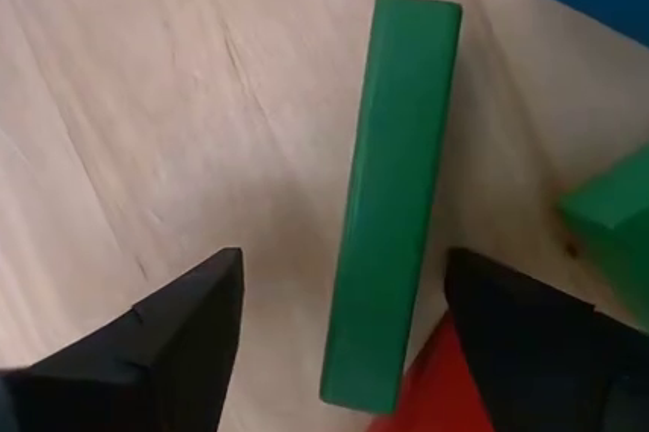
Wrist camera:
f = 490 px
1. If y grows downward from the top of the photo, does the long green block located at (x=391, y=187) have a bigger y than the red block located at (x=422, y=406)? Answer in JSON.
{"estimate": "no"}
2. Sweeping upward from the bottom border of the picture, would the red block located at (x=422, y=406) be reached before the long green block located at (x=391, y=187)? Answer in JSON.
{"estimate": "yes"}
